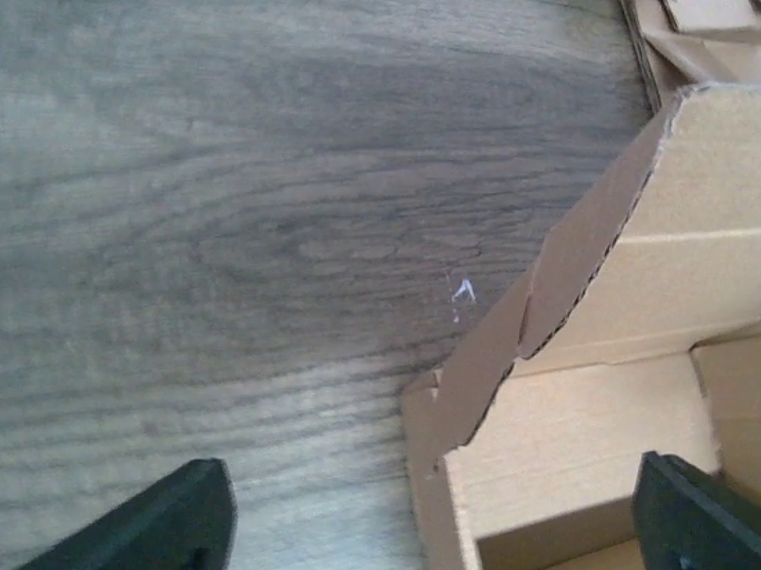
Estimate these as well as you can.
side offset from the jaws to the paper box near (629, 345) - Right 94mm
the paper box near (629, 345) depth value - 258mm
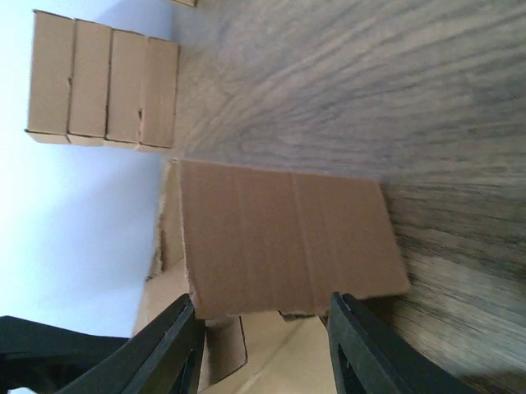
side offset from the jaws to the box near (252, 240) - Left 4mm
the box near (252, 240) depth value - 98mm
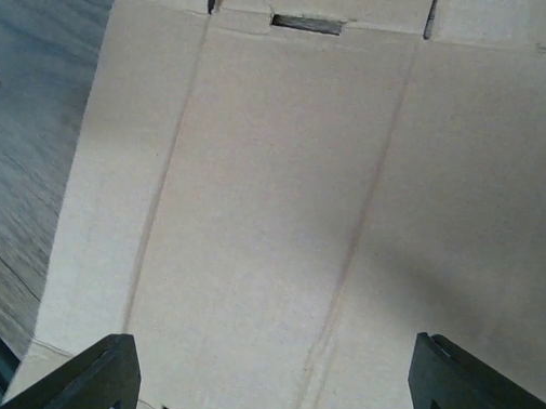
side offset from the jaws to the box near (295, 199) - Right 8mm
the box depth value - 167mm
